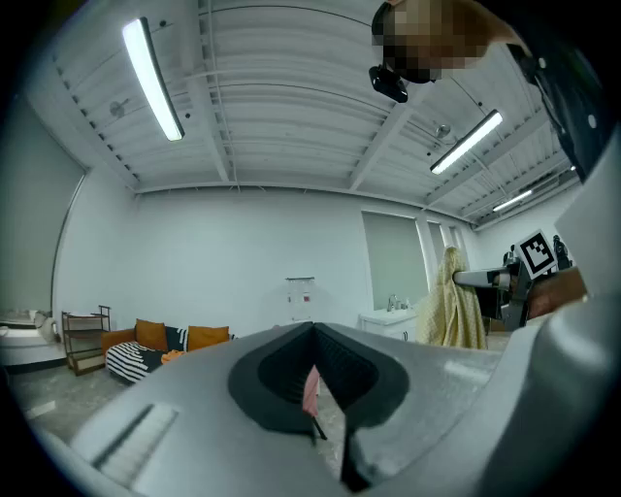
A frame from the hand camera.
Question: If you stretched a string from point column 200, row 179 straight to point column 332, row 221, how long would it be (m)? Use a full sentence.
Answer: The estimated distance from point column 332, row 221 to point column 200, row 179 is 2.03 m.

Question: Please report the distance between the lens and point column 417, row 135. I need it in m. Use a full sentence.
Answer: Point column 417, row 135 has a depth from the camera of 1.25 m.

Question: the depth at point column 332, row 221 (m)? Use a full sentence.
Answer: In camera coordinates, point column 332, row 221 has a depth of 2.10 m.

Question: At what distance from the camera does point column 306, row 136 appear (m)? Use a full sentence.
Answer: The camera sees point column 306, row 136 at a depth of 1.41 m.

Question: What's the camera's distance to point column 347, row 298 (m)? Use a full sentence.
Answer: The estimated depth of point column 347, row 298 from the camera is 1.85 m.

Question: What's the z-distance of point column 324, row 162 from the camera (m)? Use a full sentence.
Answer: From the lens, point column 324, row 162 is about 1.80 m away.

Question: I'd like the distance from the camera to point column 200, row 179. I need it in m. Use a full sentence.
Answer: The distance from the camera to point column 200, row 179 comes out to 1.67 m.

